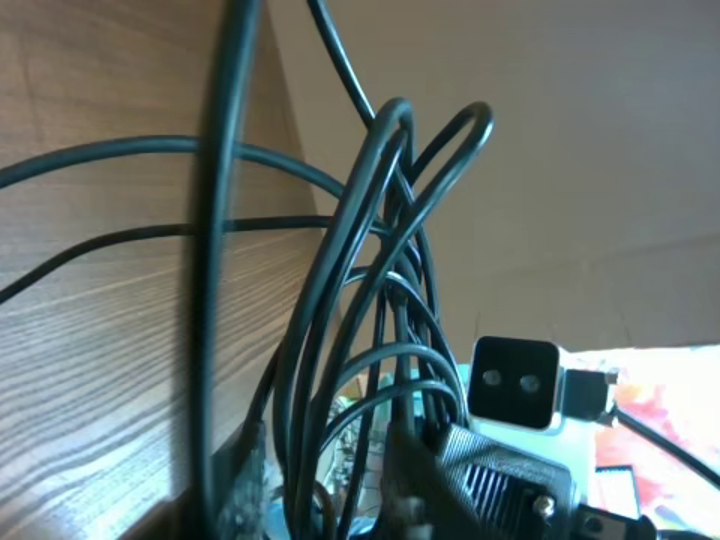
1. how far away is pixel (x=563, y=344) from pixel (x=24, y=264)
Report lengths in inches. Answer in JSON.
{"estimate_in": 27.5}
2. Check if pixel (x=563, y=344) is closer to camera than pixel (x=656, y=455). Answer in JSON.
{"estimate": true}
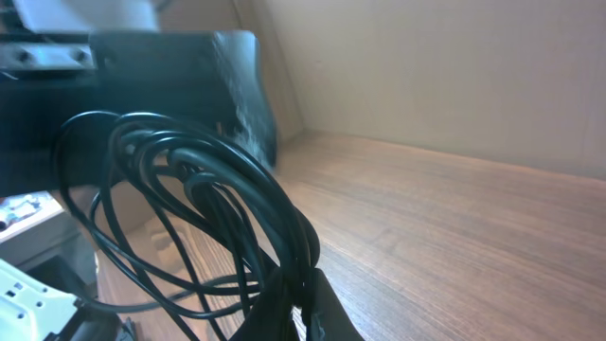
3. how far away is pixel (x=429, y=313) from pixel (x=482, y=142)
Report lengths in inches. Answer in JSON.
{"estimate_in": 16.4}
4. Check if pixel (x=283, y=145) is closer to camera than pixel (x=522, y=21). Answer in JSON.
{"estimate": false}
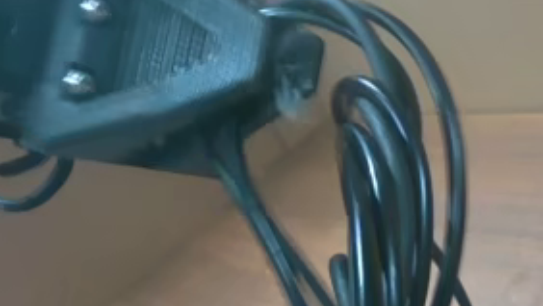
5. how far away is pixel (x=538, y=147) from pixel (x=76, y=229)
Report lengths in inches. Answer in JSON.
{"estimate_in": 26.3}
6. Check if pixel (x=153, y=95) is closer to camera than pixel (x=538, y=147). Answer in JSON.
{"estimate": true}
